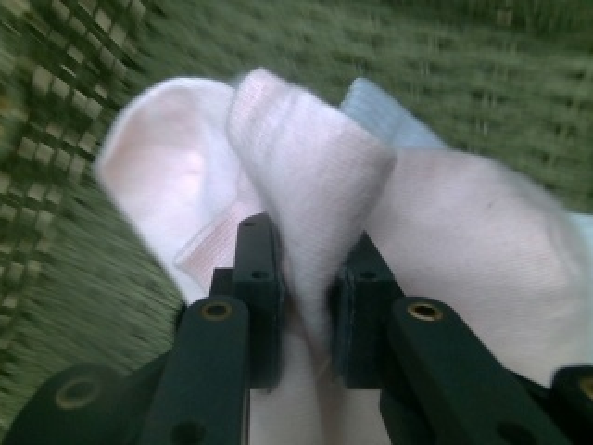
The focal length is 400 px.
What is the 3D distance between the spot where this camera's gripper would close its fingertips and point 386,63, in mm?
95

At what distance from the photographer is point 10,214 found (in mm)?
157

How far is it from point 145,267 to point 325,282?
0.114m

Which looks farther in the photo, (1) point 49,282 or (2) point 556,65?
(1) point 49,282

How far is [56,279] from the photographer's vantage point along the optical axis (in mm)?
184

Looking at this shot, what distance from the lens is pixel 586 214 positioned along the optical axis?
0.147 m

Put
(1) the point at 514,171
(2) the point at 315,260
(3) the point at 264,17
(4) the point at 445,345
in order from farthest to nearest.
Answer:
(3) the point at 264,17
(1) the point at 514,171
(2) the point at 315,260
(4) the point at 445,345

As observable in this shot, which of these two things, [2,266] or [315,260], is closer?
[315,260]

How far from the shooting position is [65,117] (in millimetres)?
165

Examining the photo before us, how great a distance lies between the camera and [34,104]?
148 millimetres

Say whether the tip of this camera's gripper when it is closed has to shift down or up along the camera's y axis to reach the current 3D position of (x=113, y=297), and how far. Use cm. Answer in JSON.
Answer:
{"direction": "down", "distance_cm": 2.8}

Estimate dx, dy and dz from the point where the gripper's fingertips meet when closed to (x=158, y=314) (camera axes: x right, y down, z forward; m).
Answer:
(-0.060, 0.034, 0.060)

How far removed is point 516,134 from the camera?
0.505ft

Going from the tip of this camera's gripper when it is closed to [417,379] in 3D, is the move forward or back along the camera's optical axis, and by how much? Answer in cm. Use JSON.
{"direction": "back", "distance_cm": 5.2}

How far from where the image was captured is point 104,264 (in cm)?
18.0

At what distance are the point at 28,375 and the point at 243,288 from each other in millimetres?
170

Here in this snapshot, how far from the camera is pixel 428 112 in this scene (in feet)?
0.526

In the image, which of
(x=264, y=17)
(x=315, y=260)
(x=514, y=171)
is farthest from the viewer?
(x=264, y=17)

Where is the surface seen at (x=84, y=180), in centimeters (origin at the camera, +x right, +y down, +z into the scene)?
(-10.2, -2.0, 18.5)

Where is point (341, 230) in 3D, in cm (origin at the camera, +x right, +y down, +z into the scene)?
(1.0, 0.2, 8.9)

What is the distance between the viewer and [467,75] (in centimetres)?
15.9

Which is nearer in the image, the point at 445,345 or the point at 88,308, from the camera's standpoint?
the point at 445,345

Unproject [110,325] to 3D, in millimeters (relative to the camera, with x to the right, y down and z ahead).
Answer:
(-85, 47, 177)

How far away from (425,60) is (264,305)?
130 millimetres

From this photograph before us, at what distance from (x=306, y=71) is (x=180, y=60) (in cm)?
6.1

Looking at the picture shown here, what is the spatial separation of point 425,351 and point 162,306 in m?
0.137

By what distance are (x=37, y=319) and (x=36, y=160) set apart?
79 mm
